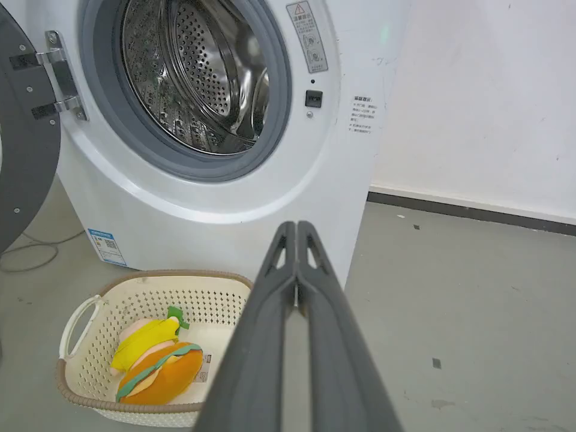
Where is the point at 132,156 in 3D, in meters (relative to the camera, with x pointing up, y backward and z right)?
(0.109, -0.536, -0.285)

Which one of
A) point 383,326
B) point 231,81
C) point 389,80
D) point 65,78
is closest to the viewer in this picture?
point 389,80

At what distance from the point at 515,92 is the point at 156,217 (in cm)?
92.3

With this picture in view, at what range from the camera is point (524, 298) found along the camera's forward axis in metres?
0.723

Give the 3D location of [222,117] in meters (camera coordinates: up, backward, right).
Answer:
(0.281, -0.837, -0.187)

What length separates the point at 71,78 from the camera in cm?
46.2

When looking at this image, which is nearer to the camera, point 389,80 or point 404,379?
point 389,80

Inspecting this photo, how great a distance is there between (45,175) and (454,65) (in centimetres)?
92.1

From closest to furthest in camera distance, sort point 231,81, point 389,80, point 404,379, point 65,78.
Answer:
point 389,80
point 65,78
point 404,379
point 231,81

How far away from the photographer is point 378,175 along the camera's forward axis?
3.147 ft

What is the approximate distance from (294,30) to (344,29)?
65 mm

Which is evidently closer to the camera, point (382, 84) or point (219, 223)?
point (382, 84)

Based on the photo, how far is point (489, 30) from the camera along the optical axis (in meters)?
0.672

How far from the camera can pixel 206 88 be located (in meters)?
0.779

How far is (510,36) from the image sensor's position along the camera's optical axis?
668 millimetres

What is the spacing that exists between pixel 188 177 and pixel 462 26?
0.731 metres

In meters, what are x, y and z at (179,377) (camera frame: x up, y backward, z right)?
(-0.274, -0.495, -0.184)

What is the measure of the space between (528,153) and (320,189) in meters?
0.741

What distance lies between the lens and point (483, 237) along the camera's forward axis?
912mm

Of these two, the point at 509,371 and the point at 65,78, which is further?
the point at 509,371

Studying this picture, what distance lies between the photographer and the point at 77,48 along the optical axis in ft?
1.432

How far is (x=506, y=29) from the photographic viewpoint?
2.171 feet

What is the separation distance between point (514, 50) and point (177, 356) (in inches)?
39.30
